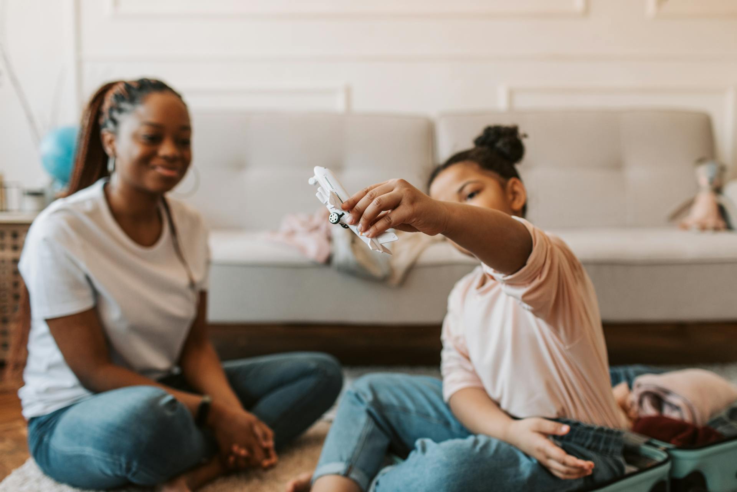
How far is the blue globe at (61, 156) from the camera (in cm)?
186.7
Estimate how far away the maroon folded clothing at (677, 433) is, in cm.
90.7
